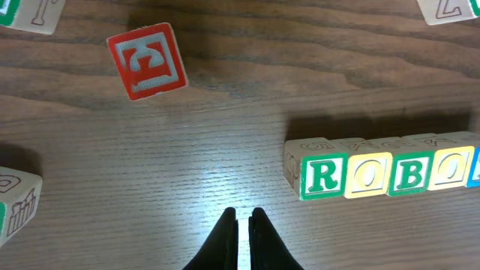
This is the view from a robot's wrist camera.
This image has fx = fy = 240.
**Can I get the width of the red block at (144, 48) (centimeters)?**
around 2.8 centimetres

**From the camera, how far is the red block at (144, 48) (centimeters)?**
around 11.1 centimetres

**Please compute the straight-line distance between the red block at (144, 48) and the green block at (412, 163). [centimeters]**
around 17.0 centimetres

